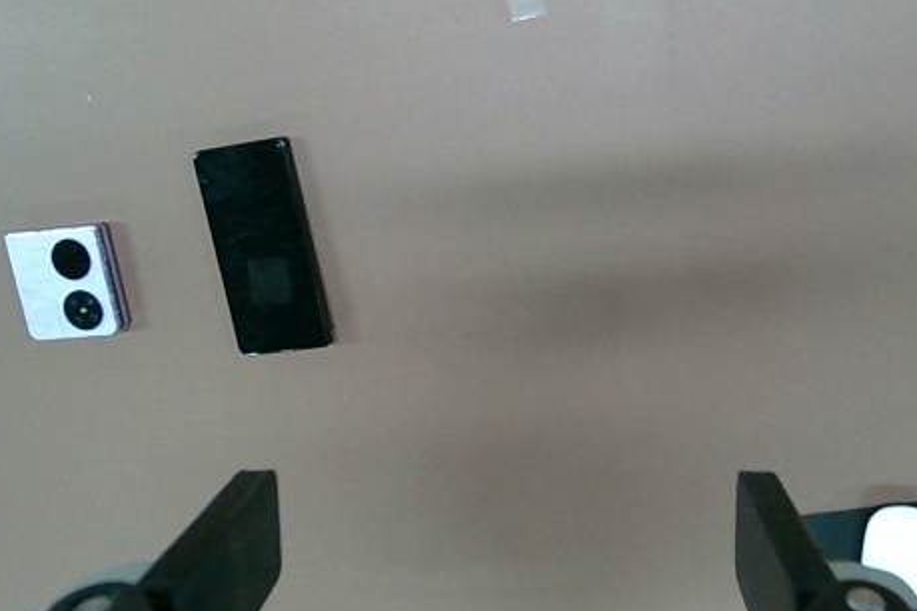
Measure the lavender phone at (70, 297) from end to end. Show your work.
Real size ≈ 8.4 cm
Opposite edges: (55, 228), (79, 336)
Apparent size = √((79 - 55)² + (336 - 228)²) = 111 px
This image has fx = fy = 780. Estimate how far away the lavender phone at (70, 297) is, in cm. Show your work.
Depth = focal length · real size / apparent size = 780 · 8.4 / 111 = 59.0 cm
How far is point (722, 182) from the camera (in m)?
0.525
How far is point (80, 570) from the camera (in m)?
0.642
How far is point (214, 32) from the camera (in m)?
0.539
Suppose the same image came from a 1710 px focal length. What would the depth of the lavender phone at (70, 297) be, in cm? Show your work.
Depth = focal length · real size / apparent size = 1710 · 8.4 / 111 = 129.4 cm
